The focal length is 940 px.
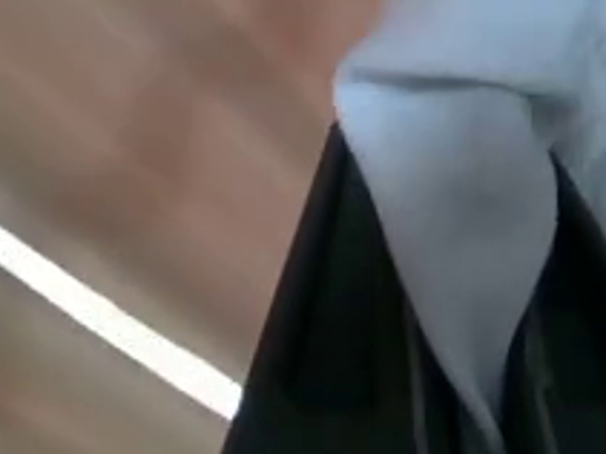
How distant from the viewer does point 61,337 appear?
811 millimetres

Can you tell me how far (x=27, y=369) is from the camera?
802 millimetres

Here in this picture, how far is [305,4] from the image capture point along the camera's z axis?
2.582 ft

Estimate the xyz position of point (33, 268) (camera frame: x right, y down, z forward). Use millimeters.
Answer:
(-215, 32, 765)

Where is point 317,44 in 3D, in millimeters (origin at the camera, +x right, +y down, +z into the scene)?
(13, -160, 805)

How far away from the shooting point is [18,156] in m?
0.72

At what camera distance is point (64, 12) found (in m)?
0.70

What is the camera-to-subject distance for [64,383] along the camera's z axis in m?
0.82

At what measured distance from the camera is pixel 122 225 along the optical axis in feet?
2.54

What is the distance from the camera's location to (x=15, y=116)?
70.7 centimetres

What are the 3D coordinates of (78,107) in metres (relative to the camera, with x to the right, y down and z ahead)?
(-0.171, -0.093, 0.725)

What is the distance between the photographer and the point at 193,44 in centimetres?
75.2
